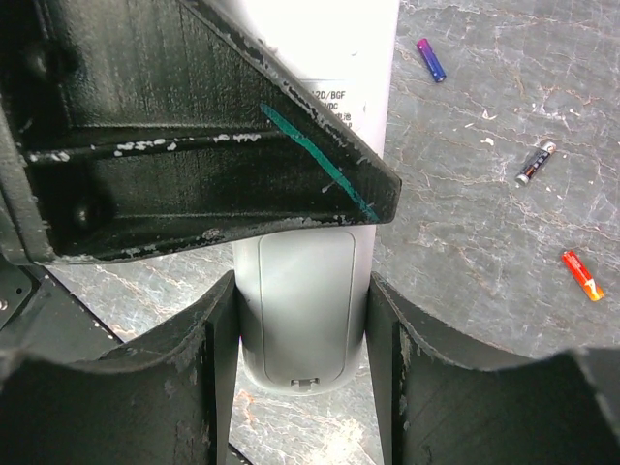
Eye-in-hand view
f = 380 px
What distance separates pixel (x=490, y=56) from the camera?
[1] 13.7 inches [2] 30.0 inches
[1] 13.7 inches
Quick one: depth of pixel (x=482, y=39)?
[1] 8.2 inches [2] 13.9 inches
[2] 13.9 inches
closest to cam between pixel (x=82, y=281) and pixel (x=92, y=129)?
[1] pixel (x=92, y=129) [2] pixel (x=82, y=281)
[1] pixel (x=92, y=129)
Determine the distance from pixel (x=490, y=56) to pixel (x=82, y=281).
[1] 17.6 inches [2] 31.1 inches [3] 55.1 inches
[1] 17.6 inches
In this picture, how far from the camera is pixel (x=491, y=147)?
[1] 45.9 inches [2] 24.6 inches [3] 13.2 inches
[3] 13.2 inches
